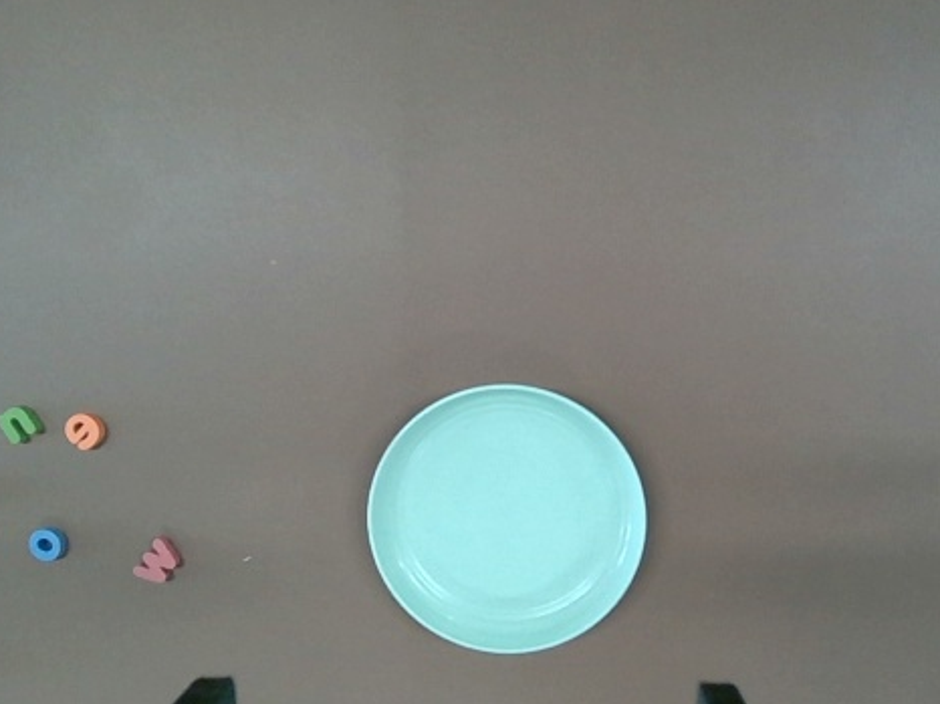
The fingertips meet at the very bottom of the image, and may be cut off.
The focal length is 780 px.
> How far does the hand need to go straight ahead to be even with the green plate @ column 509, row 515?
Looks like 0.406 meters.
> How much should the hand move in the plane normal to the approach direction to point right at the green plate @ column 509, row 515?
Move 0.003 meters right and 0.060 meters down.
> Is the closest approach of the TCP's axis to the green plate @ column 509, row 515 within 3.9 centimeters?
no
